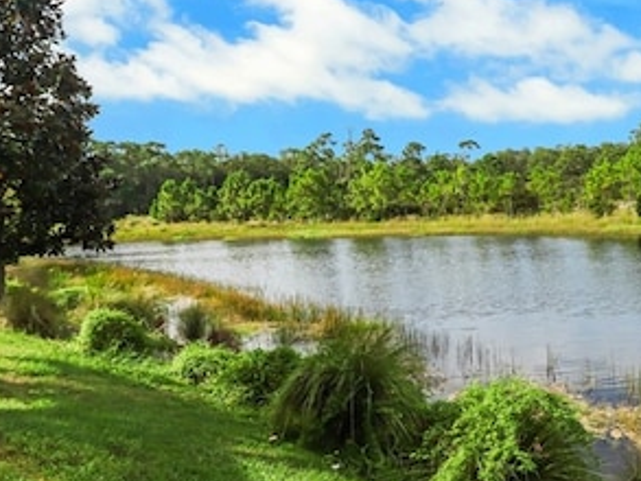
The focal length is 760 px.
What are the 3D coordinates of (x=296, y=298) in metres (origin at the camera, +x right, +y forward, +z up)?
(-0.59, 21.63, -1.64)

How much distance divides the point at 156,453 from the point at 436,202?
232 ft

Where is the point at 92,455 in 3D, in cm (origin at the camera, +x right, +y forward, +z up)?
(-162, 587, -158)

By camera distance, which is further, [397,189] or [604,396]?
[397,189]

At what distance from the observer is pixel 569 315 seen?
19.0 m

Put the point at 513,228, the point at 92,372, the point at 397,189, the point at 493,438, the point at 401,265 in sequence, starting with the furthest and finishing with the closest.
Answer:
the point at 397,189
the point at 513,228
the point at 401,265
the point at 92,372
the point at 493,438

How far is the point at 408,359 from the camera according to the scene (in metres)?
8.33

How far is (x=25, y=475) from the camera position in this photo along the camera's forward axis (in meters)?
5.37

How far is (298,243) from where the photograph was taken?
5997 centimetres

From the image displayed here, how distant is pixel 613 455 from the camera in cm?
795

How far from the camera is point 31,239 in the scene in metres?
13.8

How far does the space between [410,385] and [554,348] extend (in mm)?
8709

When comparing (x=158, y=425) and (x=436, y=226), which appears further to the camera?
(x=436, y=226)

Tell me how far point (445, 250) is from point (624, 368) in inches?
1218

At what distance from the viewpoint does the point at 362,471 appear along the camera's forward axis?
257 inches

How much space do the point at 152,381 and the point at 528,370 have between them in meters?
6.72

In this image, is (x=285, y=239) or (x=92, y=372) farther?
(x=285, y=239)

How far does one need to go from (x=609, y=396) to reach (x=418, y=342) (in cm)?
499

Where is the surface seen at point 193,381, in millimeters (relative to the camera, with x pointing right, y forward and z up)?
(-1555, 9981, -1798)

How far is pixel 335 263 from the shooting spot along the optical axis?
38937mm

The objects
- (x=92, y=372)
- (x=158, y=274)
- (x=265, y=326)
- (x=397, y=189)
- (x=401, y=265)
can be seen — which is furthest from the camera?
(x=397, y=189)

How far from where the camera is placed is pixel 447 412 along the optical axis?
22.0 feet

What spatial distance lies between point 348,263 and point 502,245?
465 inches
